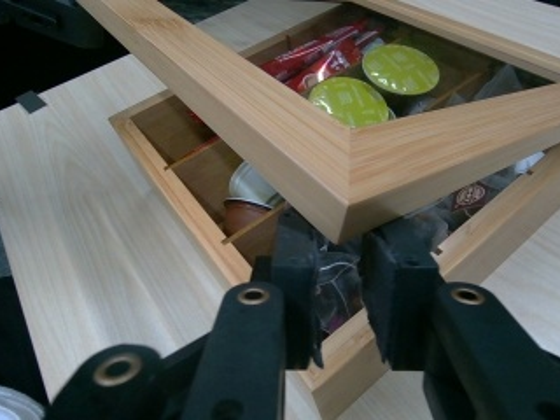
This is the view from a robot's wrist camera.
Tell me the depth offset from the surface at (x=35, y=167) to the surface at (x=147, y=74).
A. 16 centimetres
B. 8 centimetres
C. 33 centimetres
B
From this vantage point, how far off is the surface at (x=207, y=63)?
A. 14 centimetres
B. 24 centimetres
A
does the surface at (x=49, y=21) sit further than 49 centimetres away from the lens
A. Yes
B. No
B
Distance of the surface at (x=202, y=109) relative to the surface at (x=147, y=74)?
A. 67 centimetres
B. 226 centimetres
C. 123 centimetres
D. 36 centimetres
D
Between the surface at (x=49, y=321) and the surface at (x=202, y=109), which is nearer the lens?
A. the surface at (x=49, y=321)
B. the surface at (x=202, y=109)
B
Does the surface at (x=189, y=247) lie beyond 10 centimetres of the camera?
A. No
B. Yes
B
